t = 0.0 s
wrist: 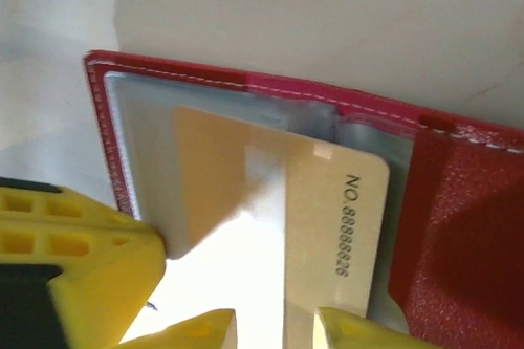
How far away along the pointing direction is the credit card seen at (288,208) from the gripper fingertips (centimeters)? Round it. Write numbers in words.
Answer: One centimetre.
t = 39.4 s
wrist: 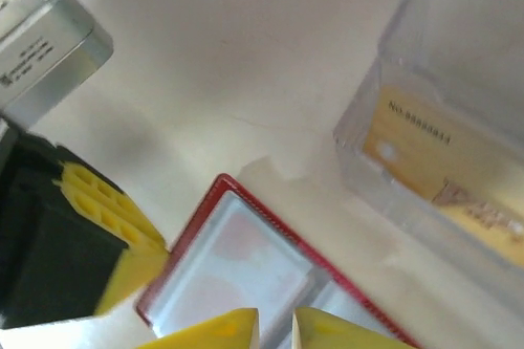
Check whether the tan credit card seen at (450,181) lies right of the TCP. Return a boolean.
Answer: True
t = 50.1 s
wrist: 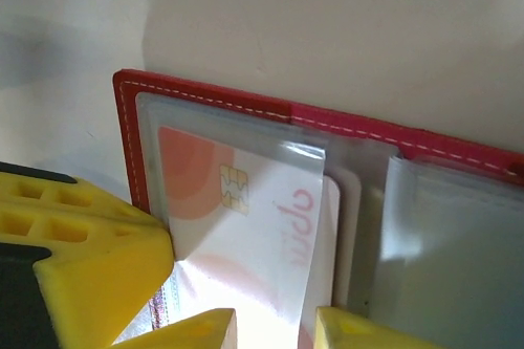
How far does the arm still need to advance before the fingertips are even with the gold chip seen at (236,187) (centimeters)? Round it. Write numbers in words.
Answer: Two centimetres.
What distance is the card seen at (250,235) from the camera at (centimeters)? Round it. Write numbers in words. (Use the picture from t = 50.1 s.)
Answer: Ten centimetres.
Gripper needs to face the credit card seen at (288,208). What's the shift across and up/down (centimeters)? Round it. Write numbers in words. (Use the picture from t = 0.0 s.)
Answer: Right: zero centimetres, up: three centimetres.
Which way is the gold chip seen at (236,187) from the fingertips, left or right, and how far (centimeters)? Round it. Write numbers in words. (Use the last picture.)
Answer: Left: one centimetre.
